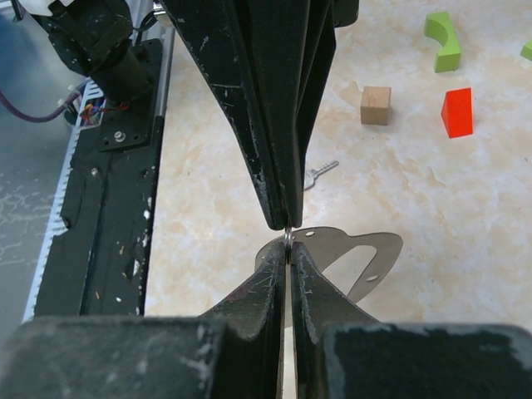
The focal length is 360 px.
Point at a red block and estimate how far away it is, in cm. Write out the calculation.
Position in the image: (456, 111)
Endpoints: (455, 89), (458, 136)
Size in pixels = √((458 - 455)² + (136 - 89)²) = 47 px
True size ≈ 4.8 cm
Distance = focal length × true size / size in pixels = 360 × 4.8 / 47 = 36.8 cm
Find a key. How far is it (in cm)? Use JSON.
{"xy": [334, 164], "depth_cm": 39.4}
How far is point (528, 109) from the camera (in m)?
0.384
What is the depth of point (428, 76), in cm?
42.8
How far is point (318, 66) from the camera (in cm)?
13.7
